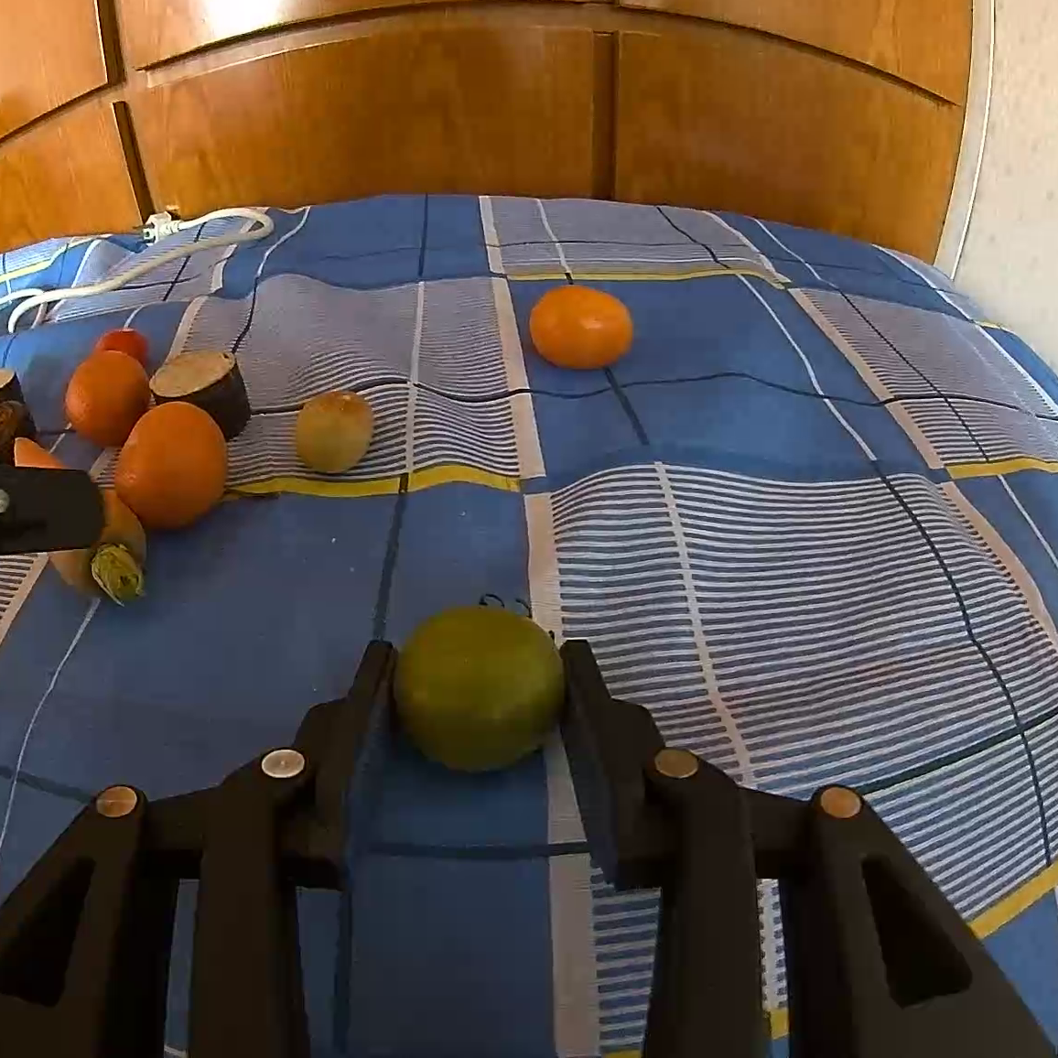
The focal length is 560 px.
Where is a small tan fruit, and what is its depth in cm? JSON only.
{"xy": [336, 424], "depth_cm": 16.8}
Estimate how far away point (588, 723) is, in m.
0.09
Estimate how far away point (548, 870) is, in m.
0.09
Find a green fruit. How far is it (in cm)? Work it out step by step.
Pixel: (478, 675)
Endpoints: (394, 688), (563, 688)
Size in pixels = 563 - 394 = 169 px
Physical size: about 3.2 cm
Depth = focal length * physical size / size in pixels = 560 * 3.2 / 169 = 10.6 cm
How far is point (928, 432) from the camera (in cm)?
18.3
